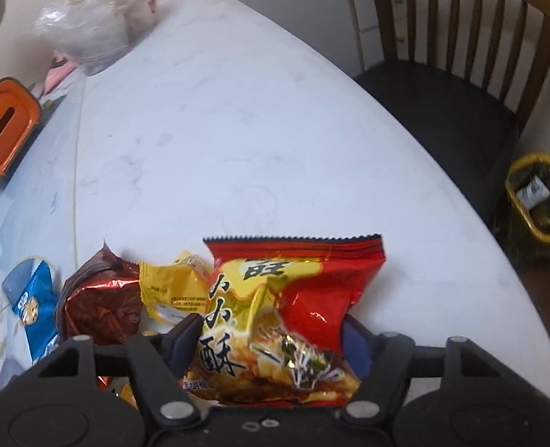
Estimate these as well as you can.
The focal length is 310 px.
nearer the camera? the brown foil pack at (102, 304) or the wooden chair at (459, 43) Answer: Going with the brown foil pack.
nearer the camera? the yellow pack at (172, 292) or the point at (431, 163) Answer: Going with the yellow pack at (172, 292).
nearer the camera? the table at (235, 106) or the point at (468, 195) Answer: Going with the table at (235, 106).
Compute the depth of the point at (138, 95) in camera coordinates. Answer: The camera is 36.5 centimetres from the point at (138, 95).
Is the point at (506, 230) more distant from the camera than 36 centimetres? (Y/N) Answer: Y
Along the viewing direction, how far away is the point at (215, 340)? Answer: Somewhere near 11.0 centimetres.
